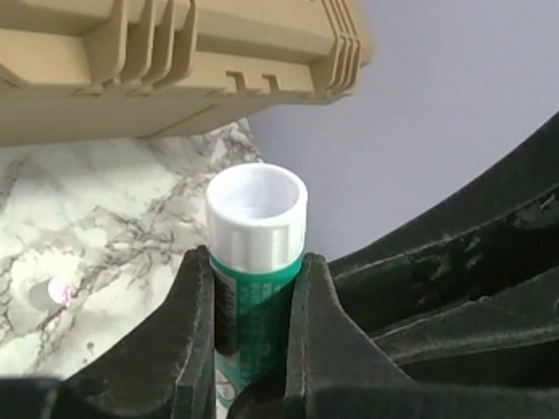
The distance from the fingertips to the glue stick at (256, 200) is 0.029 m.
